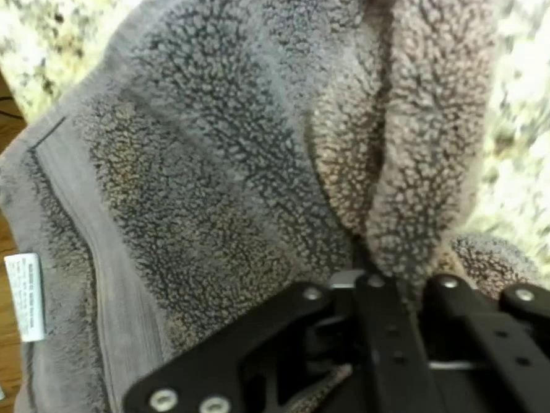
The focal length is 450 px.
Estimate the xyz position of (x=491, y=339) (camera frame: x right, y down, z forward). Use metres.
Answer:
(0.045, 0.028, 0.092)

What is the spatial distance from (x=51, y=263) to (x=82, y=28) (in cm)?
11.2

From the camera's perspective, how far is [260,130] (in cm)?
17.6

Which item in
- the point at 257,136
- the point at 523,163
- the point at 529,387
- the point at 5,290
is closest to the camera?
the point at 529,387

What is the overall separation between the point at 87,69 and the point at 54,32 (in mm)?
19

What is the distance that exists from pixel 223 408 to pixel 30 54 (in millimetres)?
194

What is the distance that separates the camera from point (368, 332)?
3.80 inches

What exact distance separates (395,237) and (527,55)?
0.121m

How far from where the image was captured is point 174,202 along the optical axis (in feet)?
0.656

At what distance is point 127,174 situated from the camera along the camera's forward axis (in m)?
0.205

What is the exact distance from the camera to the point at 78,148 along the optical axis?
0.214 metres

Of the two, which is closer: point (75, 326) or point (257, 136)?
point (257, 136)

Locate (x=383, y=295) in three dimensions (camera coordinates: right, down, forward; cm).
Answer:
(2.9, 2.4, 11.8)

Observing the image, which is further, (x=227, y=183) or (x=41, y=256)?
(x=41, y=256)

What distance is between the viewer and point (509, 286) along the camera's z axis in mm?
121

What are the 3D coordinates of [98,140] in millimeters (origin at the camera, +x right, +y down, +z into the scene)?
(-78, -29, 209)

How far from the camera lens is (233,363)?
3.69 inches

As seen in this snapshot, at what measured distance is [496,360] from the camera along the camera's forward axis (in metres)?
0.086

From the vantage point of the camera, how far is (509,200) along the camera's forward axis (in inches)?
8.57

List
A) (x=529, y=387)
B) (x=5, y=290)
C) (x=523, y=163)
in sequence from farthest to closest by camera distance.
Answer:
(x=5, y=290)
(x=523, y=163)
(x=529, y=387)

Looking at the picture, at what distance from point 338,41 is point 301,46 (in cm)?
1.5

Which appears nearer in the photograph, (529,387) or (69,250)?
(529,387)

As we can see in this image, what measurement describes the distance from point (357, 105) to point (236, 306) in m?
0.099
